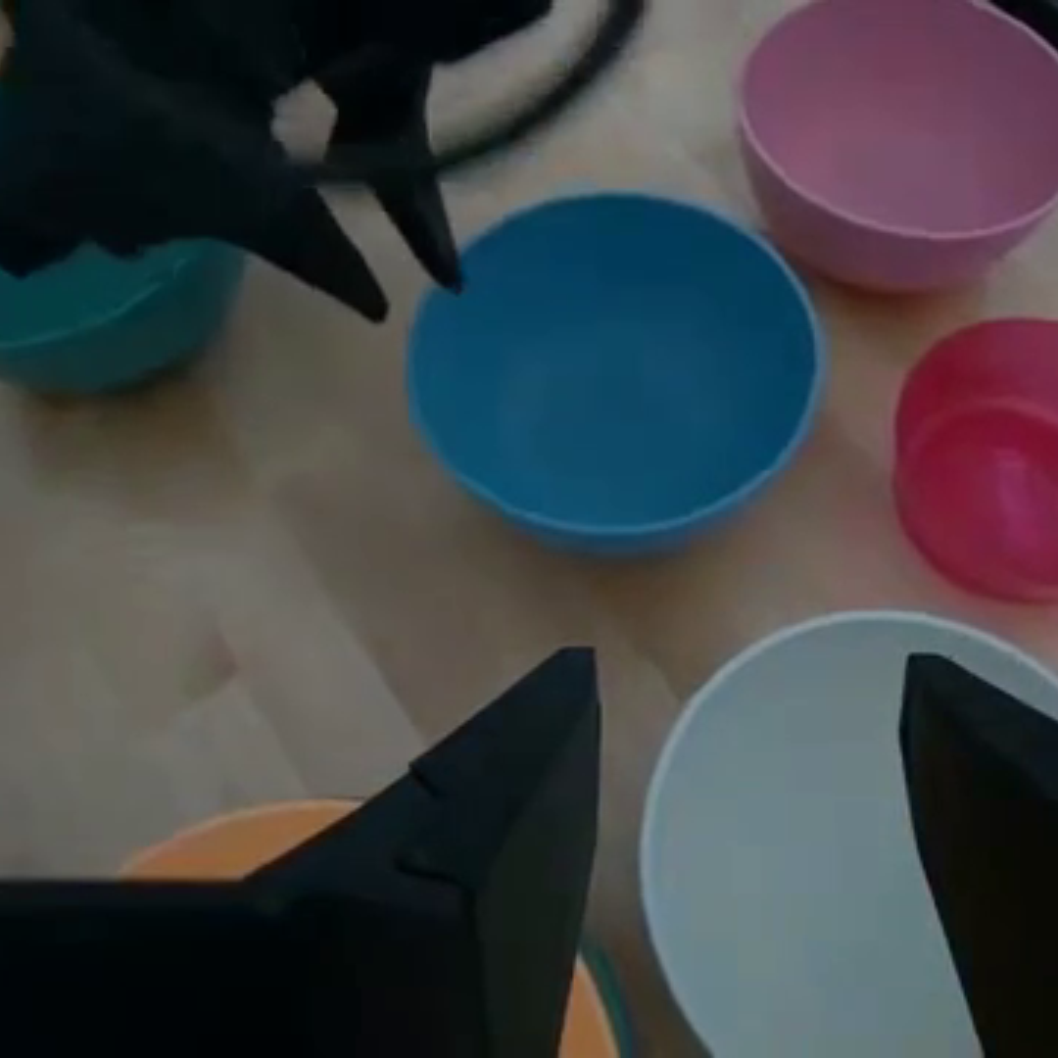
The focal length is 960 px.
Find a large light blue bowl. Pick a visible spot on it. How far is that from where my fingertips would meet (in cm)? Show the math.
Where the fingertips would meet: at (744, 700), depth ≈ 10.9 cm
Large light blue bowl: at (621, 362), depth ≈ 41.2 cm
Ahead = object depth − fingertip depth = 41.2 − 10.9 = 30.3 cm
Right of the fingertips ≈ -2.3 cm
Down from the fingertips ≈ -9.3 cm
Straight-line distance = √(ahead² + right² + down²) = √(30.3² + (-2.3)² + (-9.3)²) = 31.8 cm
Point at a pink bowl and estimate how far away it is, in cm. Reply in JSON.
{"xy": [1044, 430], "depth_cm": 41.8}
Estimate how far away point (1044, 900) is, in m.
0.07
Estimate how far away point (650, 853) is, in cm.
27.5
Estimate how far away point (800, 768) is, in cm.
33.0
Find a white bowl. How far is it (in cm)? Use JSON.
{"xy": [797, 938], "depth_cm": 32.6}
